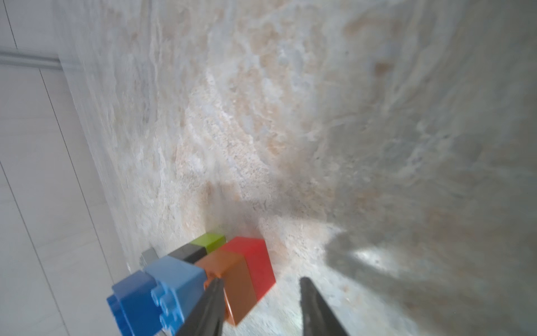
how far left or right do the fingers have to go to be in line with the orange brick at x=222, y=264
Report lengths in cm. A rough figure will do.

Left by 2 cm.

Moving forward 3 cm along where it's aimed, does the hand stay short of the orange brick at x=222, y=264? Answer yes or no.

No.

